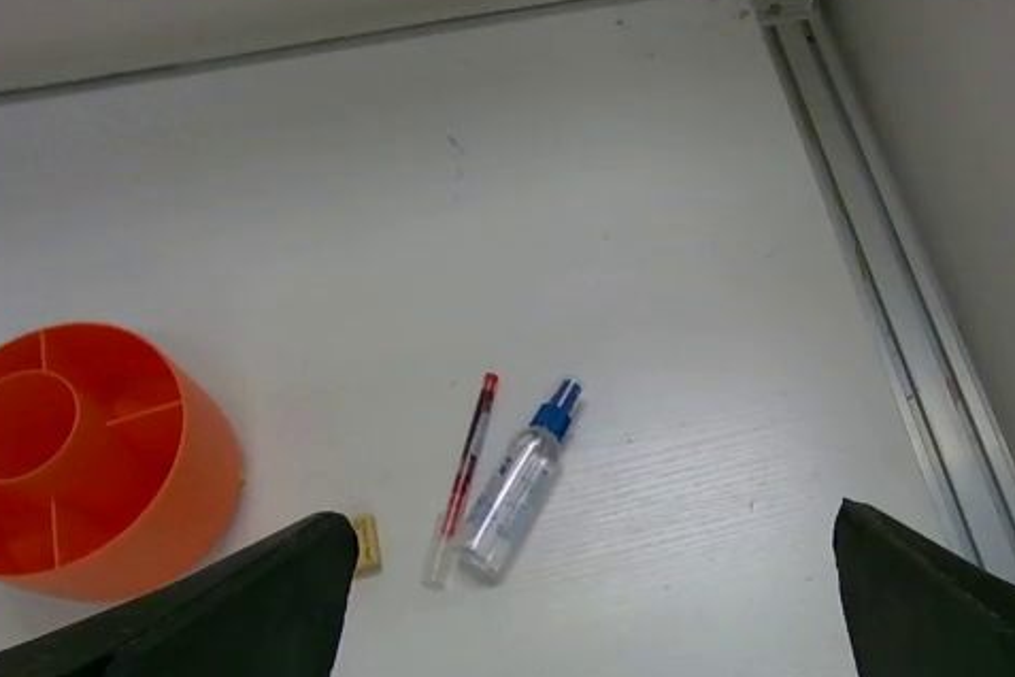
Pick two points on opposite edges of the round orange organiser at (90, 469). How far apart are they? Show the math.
Physical span ≈ 15.5 cm
Edges: (89, 324), (89, 599)
Span in pixels = 599 − 324 = 275 px
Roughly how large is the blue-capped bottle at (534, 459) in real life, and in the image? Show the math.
Physical span ≈ 13.4 cm
Edges: (470, 569), (580, 384)
Span in pixels = √((580 − 470)² + (569 − 384)²) = 215 px
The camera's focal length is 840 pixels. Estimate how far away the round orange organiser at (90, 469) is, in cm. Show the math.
Distance = focal length × physical span ÷ span in pixels = 840 × 15.5 ÷ 275 = 47.3 cm
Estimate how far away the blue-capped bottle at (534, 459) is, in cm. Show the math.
Distance = focal length × physical span ÷ span in pixels = 840 × 13.4 ÷ 215 = 52.4 cm
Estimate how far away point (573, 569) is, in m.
0.510
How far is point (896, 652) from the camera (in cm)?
11.6
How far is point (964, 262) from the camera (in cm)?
59.2
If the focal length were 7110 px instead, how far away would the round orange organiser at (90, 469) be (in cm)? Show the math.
Distance = focal length × physical span ÷ span in pixels = 7110 × 15.5 ÷ 275 = 400.7 cm
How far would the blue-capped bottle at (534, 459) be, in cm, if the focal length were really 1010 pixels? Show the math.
Distance = focal length × physical span ÷ span in pixels = 1010 × 13.4 ÷ 215 = 62.9 cm
